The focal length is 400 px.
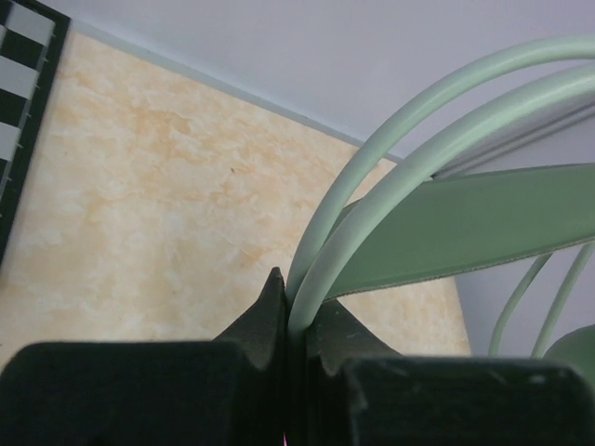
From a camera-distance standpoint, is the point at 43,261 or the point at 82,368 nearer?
the point at 82,368

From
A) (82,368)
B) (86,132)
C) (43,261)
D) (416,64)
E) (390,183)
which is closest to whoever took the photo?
(82,368)

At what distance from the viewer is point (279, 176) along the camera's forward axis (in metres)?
0.623

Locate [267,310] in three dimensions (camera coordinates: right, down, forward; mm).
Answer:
(-7, 21, 96)

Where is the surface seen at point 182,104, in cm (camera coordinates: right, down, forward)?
(-15.6, -16.1, 54.4)

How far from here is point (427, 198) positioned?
112mm

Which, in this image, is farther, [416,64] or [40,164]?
[416,64]

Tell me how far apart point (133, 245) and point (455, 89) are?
407 millimetres

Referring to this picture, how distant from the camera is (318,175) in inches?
27.05

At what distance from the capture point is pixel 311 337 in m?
0.087

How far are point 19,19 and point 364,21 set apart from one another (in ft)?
1.328

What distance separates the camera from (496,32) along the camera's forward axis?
0.582 m

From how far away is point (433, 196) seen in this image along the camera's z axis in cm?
11.2

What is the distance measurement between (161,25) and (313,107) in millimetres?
284

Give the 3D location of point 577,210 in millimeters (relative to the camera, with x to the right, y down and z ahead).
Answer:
(73, -3, 103)

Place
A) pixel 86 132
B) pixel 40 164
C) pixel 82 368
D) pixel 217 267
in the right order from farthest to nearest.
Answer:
pixel 217 267 > pixel 86 132 > pixel 40 164 > pixel 82 368

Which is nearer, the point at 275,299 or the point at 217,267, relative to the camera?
the point at 275,299

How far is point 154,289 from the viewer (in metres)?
0.437

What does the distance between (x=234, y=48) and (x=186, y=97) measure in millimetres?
97

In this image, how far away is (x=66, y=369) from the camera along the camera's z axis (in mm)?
37

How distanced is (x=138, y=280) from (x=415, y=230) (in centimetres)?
38.4

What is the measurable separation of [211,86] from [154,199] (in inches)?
8.42

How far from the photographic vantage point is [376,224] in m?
0.091
